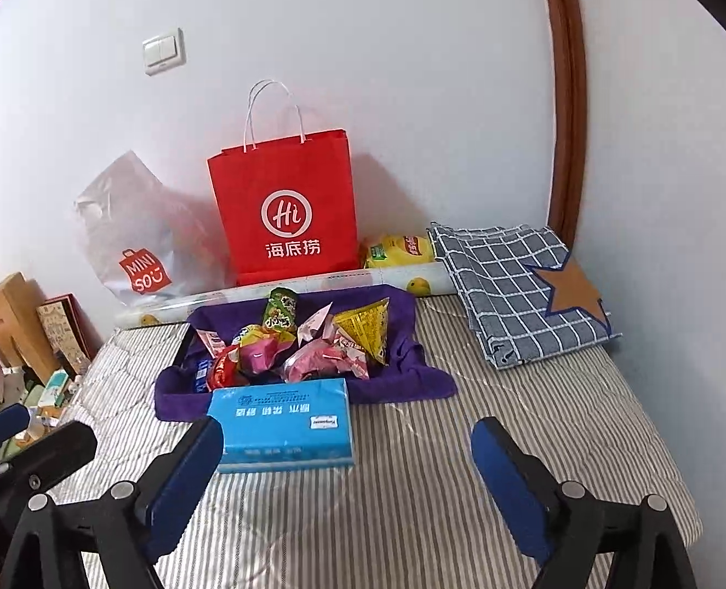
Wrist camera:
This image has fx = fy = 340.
Input: Let me know the depth of pixel (398, 382). Measure in inches.
Output: 15.1 inches
Input: Let me know the depth of pixel (129, 281). Measure in inches.
Output: 20.9 inches
Input: Depth estimate for pixel (512, 172), please. Measure in inches.
Output: 25.4 inches
